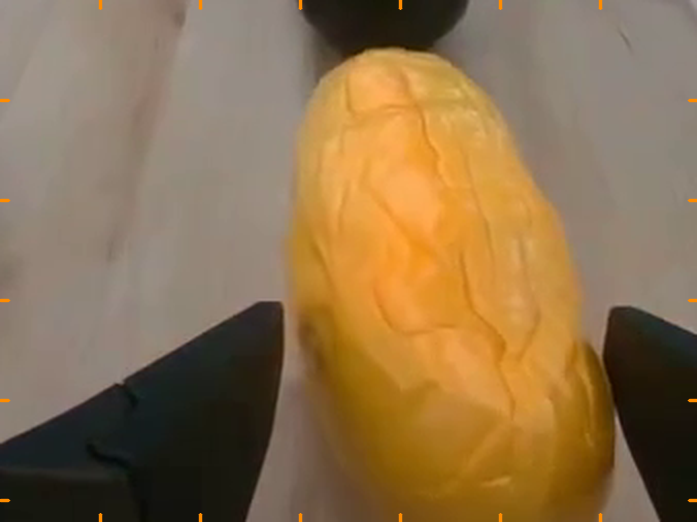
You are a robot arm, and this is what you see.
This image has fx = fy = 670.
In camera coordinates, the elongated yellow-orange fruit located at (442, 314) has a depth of 10 centimetres.
